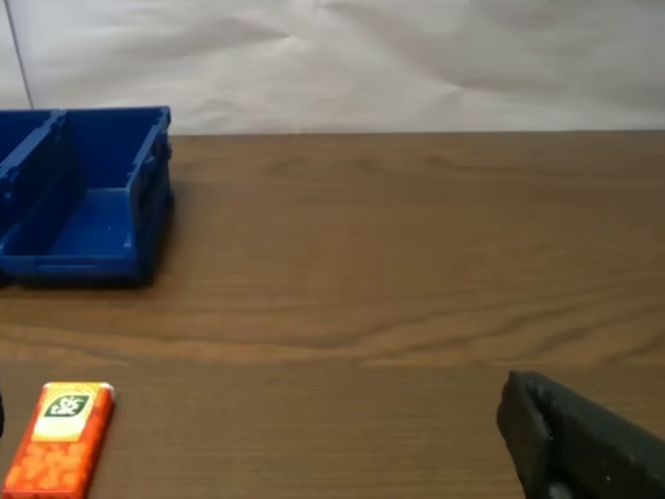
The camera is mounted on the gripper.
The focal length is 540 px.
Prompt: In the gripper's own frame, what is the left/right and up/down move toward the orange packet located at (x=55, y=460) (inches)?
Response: Left 3.8 inches, down 6.0 inches.

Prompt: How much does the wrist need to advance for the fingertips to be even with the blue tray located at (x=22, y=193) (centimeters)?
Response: 27.1 centimeters.

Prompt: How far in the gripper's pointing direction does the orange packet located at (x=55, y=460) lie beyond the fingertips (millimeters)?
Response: 93 millimeters.

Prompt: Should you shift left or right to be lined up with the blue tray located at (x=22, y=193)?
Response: Left.

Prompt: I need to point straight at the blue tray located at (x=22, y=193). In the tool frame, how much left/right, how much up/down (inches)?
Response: Left 6.9 inches, down 4.0 inches.

